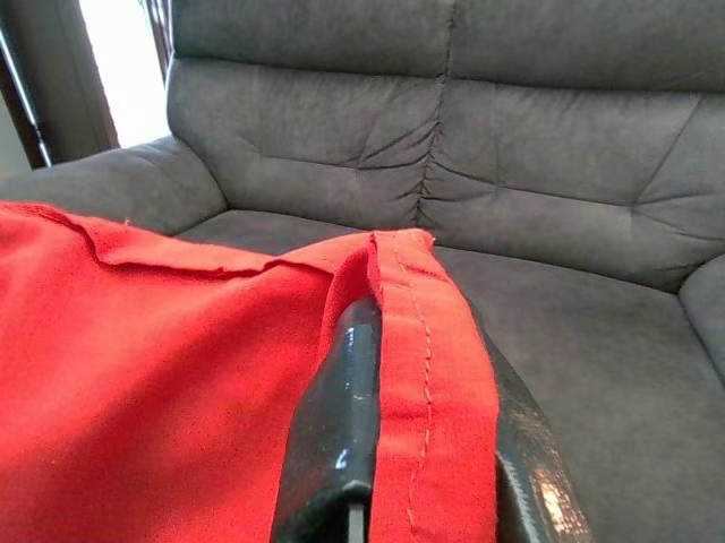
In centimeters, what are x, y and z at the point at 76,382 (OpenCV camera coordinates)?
(-6.4, 2.6, 10.3)

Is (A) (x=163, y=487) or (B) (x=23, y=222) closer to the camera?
(A) (x=163, y=487)

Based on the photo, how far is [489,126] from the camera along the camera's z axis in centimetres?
87.2

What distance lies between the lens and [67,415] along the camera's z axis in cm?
9.6

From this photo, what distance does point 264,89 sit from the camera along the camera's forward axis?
100.7cm

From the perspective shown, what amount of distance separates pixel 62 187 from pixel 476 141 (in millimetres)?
781

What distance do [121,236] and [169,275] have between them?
0.078ft

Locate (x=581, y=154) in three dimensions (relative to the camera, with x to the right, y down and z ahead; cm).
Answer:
(38.9, -20.1, 81.7)

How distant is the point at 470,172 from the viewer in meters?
0.898

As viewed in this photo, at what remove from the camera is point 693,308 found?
72.2 centimetres

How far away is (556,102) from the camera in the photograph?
0.827 m

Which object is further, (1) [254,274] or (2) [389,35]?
(2) [389,35]

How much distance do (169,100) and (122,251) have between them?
113.1 cm

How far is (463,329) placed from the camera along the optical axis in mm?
69

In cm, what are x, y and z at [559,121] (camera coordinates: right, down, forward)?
(35.3, -26.3, 82.6)

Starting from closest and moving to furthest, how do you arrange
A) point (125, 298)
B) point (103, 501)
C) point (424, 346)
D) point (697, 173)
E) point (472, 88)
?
point (424, 346), point (103, 501), point (125, 298), point (697, 173), point (472, 88)

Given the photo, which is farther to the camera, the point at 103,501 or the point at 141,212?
the point at 141,212

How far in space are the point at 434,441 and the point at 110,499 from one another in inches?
3.05

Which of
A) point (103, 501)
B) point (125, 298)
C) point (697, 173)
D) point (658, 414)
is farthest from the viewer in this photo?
point (697, 173)

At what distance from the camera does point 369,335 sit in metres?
0.070

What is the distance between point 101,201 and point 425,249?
0.926 metres

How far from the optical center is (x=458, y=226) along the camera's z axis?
0.918m

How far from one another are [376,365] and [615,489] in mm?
516
